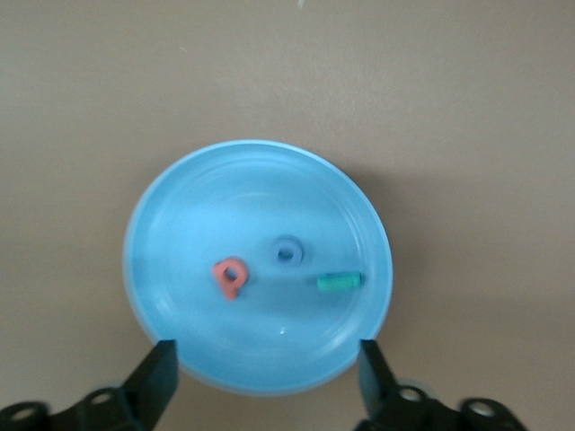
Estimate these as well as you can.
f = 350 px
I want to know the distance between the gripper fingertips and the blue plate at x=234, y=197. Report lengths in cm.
approximately 13.0 centimeters
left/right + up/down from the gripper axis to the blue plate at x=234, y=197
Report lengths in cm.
3.2 centimeters to the left and 7.0 centimeters up
